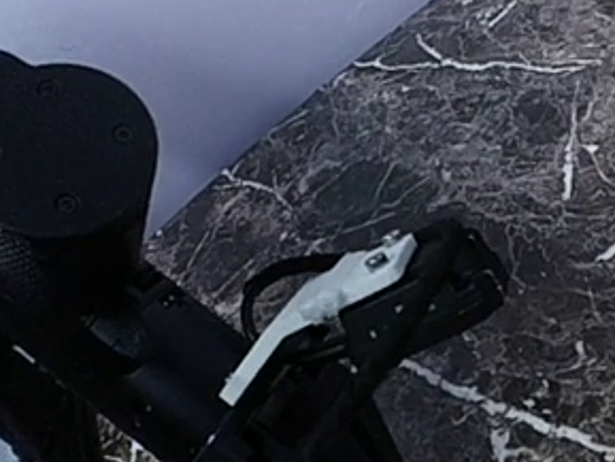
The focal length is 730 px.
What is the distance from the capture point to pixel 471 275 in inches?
8.18

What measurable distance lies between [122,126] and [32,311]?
0.201 ft

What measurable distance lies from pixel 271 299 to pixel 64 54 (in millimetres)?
344

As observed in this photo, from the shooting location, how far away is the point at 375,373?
0.745 ft

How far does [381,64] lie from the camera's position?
0.65m

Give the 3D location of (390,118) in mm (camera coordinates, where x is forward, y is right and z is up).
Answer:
(562, 63, 88)

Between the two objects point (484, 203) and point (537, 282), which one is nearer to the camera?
point (537, 282)

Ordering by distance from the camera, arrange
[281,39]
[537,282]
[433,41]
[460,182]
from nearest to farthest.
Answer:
[537,282]
[460,182]
[433,41]
[281,39]

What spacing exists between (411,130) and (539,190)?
0.15 metres

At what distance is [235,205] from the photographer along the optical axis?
62.1 centimetres

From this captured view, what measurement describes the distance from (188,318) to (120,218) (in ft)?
0.25

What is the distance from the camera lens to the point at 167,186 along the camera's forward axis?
2.390ft

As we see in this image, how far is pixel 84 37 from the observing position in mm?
655

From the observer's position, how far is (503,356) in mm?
323

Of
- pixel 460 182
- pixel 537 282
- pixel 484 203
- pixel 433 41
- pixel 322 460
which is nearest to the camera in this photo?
pixel 322 460

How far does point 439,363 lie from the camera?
0.34 m

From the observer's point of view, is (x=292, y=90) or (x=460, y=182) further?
(x=292, y=90)

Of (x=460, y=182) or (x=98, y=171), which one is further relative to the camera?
(x=460, y=182)

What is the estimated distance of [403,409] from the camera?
0.34 meters

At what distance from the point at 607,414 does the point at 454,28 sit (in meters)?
0.43

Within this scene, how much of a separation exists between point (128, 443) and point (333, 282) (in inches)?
11.62

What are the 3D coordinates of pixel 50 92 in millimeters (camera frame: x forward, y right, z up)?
(206, -77, 41)

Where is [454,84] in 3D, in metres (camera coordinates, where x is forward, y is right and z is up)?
(0.542, 0.110, 0.113)
